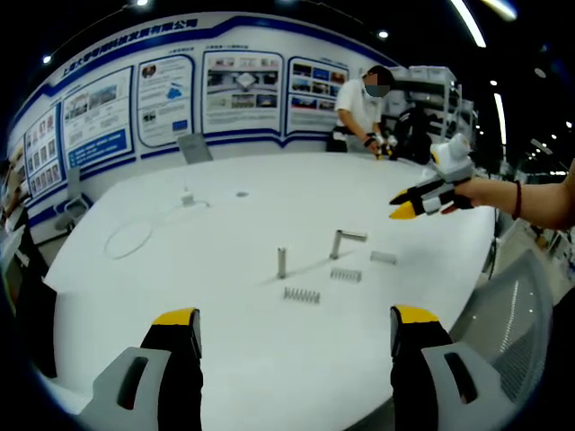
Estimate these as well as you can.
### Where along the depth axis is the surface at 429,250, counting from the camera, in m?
0.364 m

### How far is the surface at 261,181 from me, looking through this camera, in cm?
69.0 cm

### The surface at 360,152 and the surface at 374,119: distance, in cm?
34.6 cm

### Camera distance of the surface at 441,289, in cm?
26.1 cm

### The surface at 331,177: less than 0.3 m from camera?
nope

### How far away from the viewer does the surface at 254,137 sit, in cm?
210.1 cm

